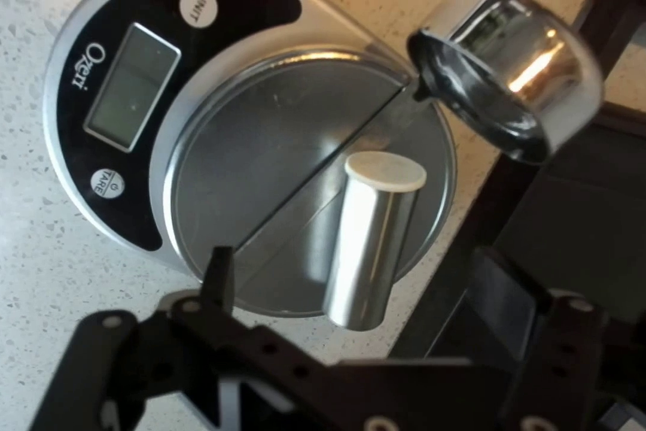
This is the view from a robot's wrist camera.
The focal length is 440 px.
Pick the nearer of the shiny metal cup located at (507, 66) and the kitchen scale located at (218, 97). the shiny metal cup
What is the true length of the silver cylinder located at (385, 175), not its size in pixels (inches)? ~3.4 in
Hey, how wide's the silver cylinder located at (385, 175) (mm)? ~29 mm
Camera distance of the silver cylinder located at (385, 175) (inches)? ~7.2 in
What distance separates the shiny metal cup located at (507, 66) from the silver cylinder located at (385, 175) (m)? ~0.065 m
